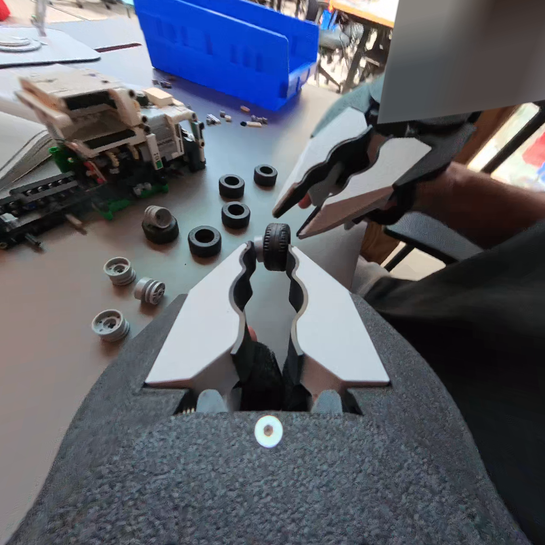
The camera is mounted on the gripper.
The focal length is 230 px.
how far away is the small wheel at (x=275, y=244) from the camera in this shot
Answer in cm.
13.3 centimeters from the camera.
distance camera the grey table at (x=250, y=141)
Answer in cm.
Estimated at 35.1 centimeters.
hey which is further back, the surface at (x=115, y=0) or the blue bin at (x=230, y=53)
It's the surface at (x=115, y=0).
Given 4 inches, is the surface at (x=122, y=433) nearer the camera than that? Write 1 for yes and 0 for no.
1
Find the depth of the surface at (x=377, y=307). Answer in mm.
It's 324 millimeters away.
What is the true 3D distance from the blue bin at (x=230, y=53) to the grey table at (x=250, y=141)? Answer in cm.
That's roughly 17.2 centimeters.
